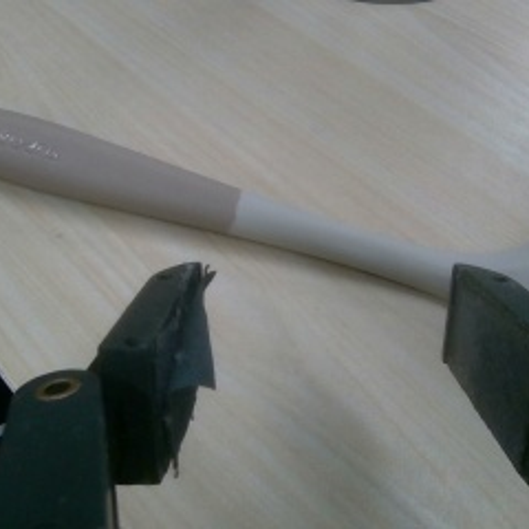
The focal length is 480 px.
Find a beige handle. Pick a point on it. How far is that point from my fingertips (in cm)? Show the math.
Where the fingertips would meet: pixel (319, 292), depth ~ 11.2 cm
Beige handle: pixel (18, 148), depth ~ 16.4 cm
Forward = object depth - fingertip depth = 16.4 - 11.2 = 5.2 cm
Right of the fingertips ~ -9.9 cm
Down from the fingertips ~ -4.6 cm
Distance = sqrt(forward**2 + right**2 + down**2) = sqrt(5.2**2 + (-9.9)**2 + (-4.6)**2) = 12.1 cm
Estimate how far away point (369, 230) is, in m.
0.176
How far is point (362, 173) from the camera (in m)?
0.191
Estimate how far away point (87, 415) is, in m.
0.060
